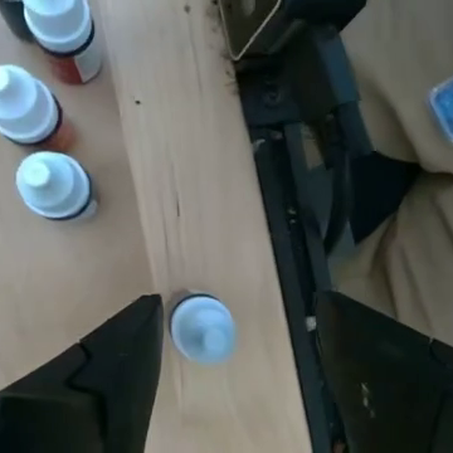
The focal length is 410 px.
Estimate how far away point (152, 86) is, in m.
0.147
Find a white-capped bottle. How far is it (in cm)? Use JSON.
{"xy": [59, 20], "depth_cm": 10.5}
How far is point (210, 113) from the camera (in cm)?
15.0
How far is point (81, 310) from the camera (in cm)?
14.0
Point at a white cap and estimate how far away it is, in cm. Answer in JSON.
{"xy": [16, 100], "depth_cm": 9.9}
